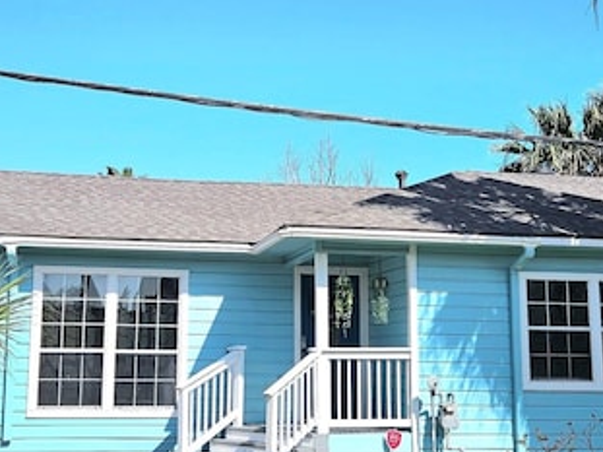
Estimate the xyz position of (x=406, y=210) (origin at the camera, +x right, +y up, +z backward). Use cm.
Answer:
(146, 22, -1152)

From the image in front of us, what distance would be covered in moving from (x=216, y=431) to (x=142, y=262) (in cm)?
256

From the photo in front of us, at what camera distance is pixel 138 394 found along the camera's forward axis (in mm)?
11496

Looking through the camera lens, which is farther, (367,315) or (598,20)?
(367,315)

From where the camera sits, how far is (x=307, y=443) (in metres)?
10.1

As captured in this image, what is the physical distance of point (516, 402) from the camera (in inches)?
430

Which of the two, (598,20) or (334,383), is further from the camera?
(334,383)

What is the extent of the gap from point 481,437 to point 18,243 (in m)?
6.63

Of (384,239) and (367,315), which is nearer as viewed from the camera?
(384,239)

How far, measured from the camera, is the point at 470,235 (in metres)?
10.7

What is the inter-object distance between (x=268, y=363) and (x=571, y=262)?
4469 mm

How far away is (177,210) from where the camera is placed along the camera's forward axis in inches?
522

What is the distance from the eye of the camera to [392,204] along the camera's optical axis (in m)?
11.9

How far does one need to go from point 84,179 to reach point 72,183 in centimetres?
46

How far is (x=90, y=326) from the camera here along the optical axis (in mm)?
11369

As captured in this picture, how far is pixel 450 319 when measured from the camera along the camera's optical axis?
35.7 ft

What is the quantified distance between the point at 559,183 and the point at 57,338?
897 cm

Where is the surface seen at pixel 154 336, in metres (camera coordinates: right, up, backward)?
(-2.10, -1.57, -11.63)

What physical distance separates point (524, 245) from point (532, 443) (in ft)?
8.47

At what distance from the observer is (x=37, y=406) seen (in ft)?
36.3

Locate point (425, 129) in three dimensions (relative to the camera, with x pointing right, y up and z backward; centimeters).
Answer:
(104, 81, -688)
